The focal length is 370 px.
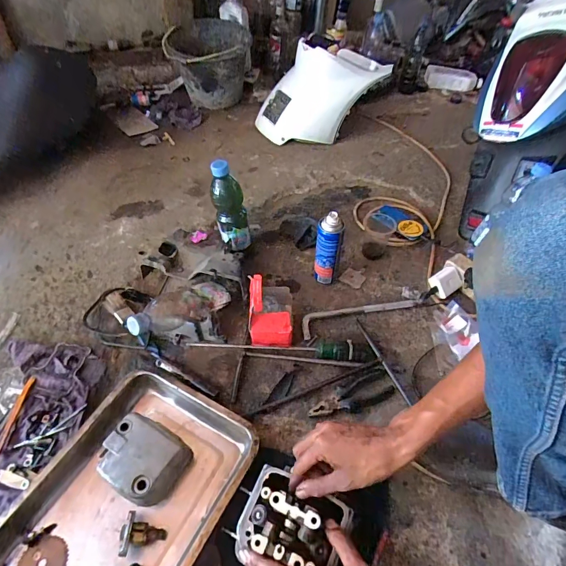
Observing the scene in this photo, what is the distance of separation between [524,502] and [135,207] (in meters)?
0.980

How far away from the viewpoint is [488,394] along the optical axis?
0.372m

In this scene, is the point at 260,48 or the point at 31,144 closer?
the point at 31,144

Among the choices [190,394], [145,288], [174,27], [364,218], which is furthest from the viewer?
[174,27]

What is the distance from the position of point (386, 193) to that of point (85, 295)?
2.607 feet

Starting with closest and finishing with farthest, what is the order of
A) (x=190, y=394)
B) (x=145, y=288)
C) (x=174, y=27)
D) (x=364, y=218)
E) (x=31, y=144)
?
(x=190, y=394), (x=145, y=288), (x=364, y=218), (x=31, y=144), (x=174, y=27)

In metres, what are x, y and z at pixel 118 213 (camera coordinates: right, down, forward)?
(-0.426, -0.180, 0.955)

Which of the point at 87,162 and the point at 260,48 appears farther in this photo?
the point at 260,48

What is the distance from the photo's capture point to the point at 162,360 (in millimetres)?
684

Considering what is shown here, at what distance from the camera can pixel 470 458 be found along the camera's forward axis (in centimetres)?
53.3

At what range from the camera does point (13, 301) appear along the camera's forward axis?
2.623 feet

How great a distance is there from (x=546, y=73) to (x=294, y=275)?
2.240 ft

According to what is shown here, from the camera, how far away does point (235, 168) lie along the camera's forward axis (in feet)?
3.579

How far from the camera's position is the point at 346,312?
752mm

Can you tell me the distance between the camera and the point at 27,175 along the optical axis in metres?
1.075

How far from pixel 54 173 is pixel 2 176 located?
128mm

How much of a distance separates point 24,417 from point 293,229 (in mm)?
641

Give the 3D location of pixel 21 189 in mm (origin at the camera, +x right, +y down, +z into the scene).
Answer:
(-753, -268, 1064)

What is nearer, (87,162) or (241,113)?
(87,162)

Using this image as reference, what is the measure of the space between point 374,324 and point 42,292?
2.354 ft

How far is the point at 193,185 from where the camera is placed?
1063 millimetres

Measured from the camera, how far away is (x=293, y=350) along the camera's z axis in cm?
69.2

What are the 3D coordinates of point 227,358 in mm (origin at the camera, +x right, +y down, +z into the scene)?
(-106, 145, 709)
